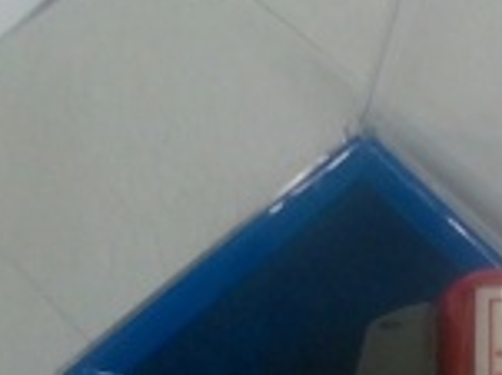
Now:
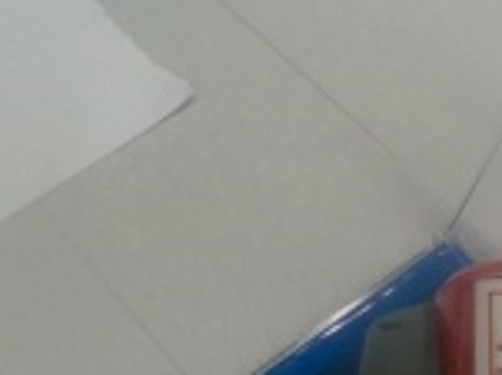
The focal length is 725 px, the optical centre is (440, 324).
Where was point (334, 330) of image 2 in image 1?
[233, 247]
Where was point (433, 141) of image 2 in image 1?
[350, 15]
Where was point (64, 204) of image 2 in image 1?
out of view
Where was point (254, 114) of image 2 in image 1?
[135, 1]
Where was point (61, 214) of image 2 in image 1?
out of view
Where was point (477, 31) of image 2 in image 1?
out of view
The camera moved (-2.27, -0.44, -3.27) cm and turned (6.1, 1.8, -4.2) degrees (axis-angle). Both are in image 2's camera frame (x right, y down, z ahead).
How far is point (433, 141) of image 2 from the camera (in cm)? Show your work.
In image 1: (350, 15)
Lens distortion: small
Corrected for the turn = (350, 15) rotated by (-6.1, -1.8, 4.2) degrees = (350, 95)
Disparity in x = 350 − 433 = -83 px
Pixels from centre = 350 − 440 = -90 px
Depth = (focal length × move right − pixels from centre × move ahead) / disparity = (725 × (-2.27) − (-90) × (-3.27)) / (-83) = (-1645.75 − 294.3) / (-83) = -1940.05 / (-83) = 23.4 cm
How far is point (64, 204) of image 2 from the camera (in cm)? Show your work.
In image 1: out of view, so can't triangulate
Estimated depth ≈ 21.3 cm
